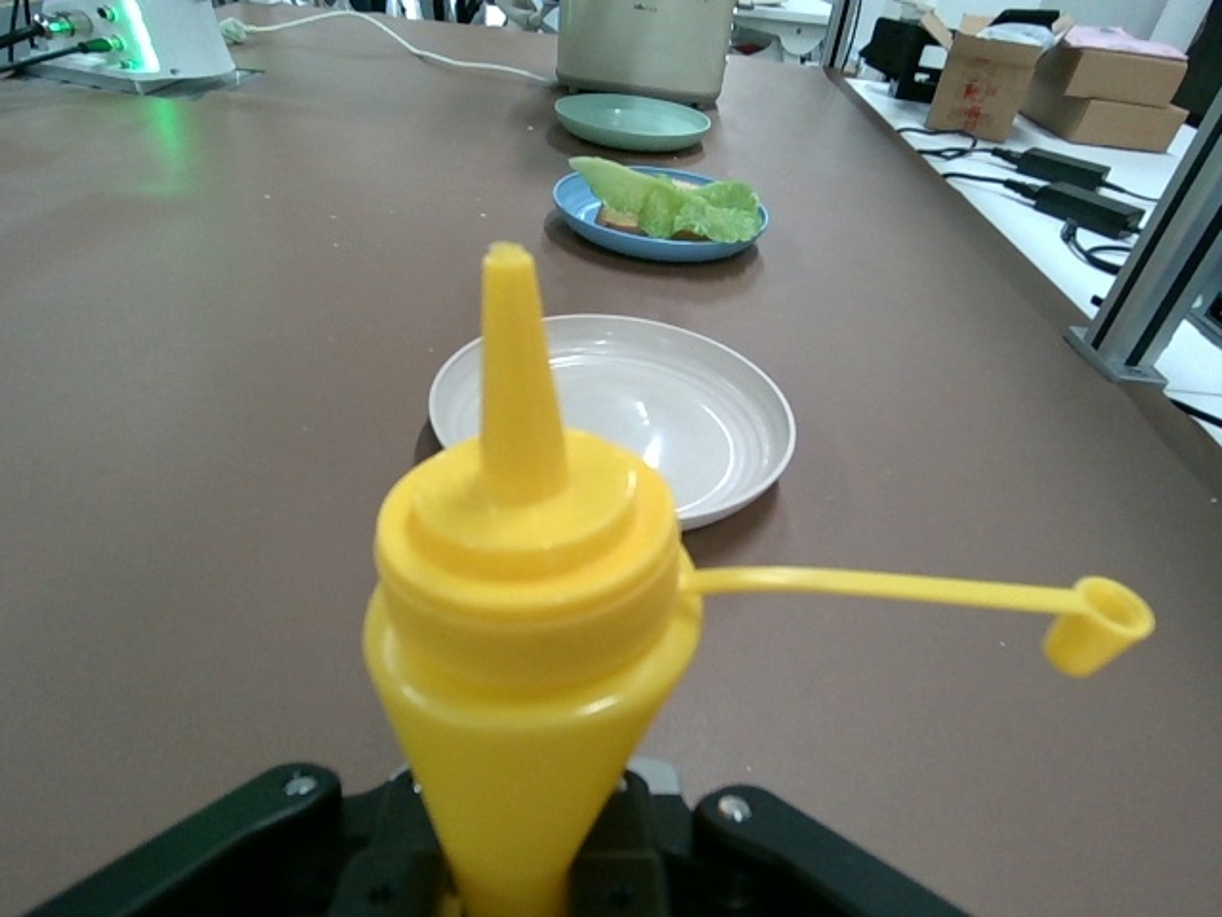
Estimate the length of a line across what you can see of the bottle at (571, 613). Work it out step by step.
Real span ~ 4.0 cm
Endpoints: (377, 533), (688, 662)
Span in the image = sqrt((688 - 377)**2 + (662 - 533)**2) = 337 px
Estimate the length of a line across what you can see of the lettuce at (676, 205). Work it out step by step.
Real span ~ 14.8 cm
Endpoints: (593, 192), (761, 220)
Span in the image = sqrt((761 - 593)**2 + (220 - 192)**2) = 170 px
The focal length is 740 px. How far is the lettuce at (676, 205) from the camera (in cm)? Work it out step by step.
Distance from the camera = focal length * real span / span in the image = 740 * 14.8 / 170 = 64.4 cm
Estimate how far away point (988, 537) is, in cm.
39.0
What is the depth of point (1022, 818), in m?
0.267
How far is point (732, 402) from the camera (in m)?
0.445
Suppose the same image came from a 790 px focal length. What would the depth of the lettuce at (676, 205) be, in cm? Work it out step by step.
Distance from the camera = focal length * real span / span in the image = 790 * 14.8 / 170 = 68.8 cm
